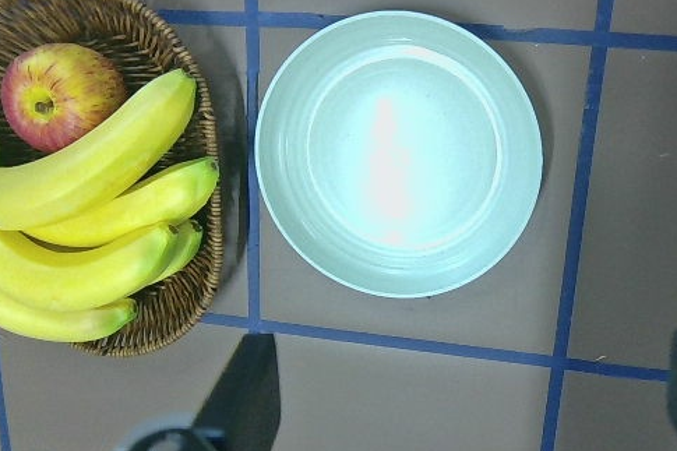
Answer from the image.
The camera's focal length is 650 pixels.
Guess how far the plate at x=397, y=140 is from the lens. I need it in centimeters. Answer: About 45.3 cm.
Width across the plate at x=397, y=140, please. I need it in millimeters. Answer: About 194 mm.
